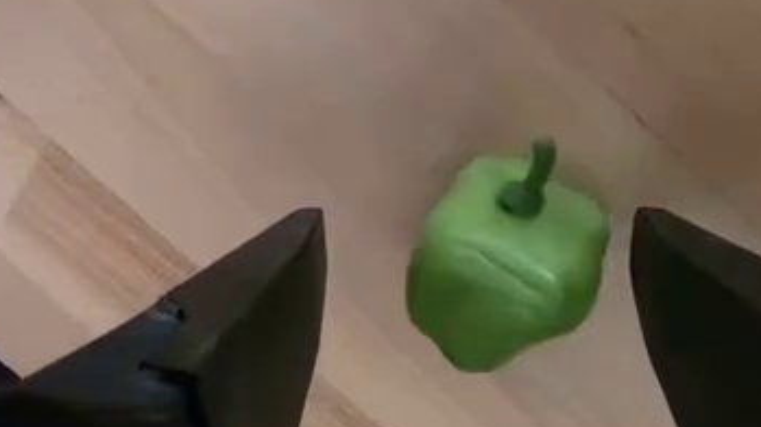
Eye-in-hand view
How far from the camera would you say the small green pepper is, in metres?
Relative to the camera, the small green pepper sits at a depth of 0.100 m.
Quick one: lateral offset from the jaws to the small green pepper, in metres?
The left-right offset of the small green pepper with respect to the end effector is 0.002 m right.
